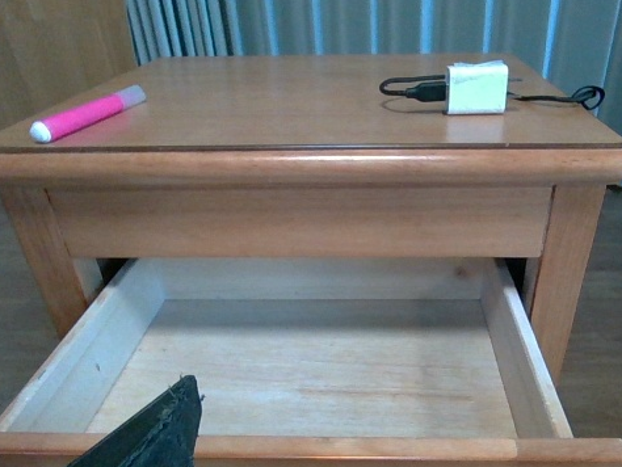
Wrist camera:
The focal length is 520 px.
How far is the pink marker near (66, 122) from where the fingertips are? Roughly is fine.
16 inches

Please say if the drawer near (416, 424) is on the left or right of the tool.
Right

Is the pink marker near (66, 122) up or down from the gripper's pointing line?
Down

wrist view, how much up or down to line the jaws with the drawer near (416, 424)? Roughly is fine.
9 inches down

